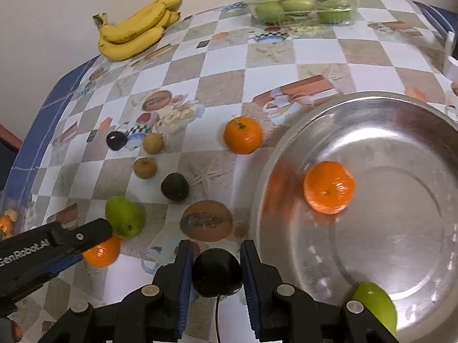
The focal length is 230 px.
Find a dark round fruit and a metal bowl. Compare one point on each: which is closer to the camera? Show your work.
Dark round fruit: pixel (174, 187), depth ≈ 21.8 cm
Metal bowl: pixel (405, 179), depth ≈ 15.4 cm
Compare the depths: 15.4 < 21.8
Closer to the camera: metal bowl
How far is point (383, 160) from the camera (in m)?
0.17
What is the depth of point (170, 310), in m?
0.07
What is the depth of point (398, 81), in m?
0.19
